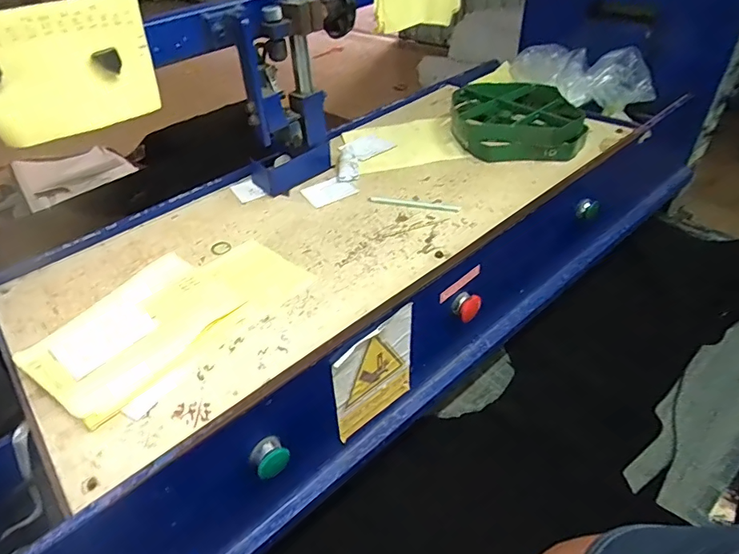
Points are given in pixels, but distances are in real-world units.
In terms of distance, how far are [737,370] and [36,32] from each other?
113.0 cm

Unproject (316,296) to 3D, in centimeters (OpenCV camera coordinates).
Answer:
(-6.8, 2.5, 59.4)

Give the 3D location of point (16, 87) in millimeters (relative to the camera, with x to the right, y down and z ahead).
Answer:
(-417, -223, 524)

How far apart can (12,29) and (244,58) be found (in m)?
0.279

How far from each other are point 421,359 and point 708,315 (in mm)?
672

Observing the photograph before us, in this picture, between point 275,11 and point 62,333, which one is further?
point 275,11

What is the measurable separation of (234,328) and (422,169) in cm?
45.4

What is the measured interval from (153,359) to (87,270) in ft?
0.785

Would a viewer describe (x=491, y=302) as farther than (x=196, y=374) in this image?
Yes

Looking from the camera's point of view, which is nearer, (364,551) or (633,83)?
(364,551)

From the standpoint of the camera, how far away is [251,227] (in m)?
0.721

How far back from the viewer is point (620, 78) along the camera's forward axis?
102.6 centimetres

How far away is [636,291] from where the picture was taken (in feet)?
3.549

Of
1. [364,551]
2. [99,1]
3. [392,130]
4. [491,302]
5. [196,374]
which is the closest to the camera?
[196,374]

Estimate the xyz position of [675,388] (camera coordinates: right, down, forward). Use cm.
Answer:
(49.9, 18.4, 83.5)

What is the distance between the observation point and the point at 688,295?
1.037 m

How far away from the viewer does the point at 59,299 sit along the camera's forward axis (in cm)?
60.4

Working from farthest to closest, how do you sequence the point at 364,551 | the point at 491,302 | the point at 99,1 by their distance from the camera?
the point at 491,302 → the point at 364,551 → the point at 99,1

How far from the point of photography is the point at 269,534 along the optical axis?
0.556 meters

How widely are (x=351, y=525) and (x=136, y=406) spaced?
0.367 meters

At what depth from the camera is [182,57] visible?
661 millimetres

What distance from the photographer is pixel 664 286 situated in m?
1.063

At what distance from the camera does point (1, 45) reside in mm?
498
